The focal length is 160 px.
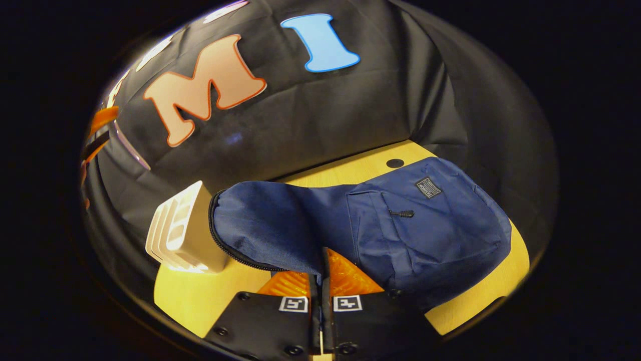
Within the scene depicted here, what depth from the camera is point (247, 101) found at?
0.319m

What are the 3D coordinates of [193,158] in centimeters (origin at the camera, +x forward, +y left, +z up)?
(37.2, 40.0, 9.4)

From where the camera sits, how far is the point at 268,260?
0.326 feet

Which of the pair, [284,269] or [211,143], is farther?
[211,143]

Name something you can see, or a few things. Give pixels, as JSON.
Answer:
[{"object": "schoolbag", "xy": [380, 225]}]

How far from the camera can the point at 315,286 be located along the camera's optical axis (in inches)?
3.34

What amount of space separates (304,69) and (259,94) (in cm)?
13.6

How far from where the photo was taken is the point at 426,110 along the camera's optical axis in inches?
15.82

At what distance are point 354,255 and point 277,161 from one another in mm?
382

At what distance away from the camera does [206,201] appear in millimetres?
341

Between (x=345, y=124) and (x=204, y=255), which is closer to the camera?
(x=204, y=255)

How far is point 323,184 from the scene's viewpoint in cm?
43.7

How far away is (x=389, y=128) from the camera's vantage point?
446 mm

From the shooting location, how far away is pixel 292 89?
0.332 metres

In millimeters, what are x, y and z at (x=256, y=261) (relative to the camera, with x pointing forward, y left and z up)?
(103, 51, -68)

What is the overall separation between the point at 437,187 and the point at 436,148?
1.318 feet

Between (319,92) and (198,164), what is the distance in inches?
17.09
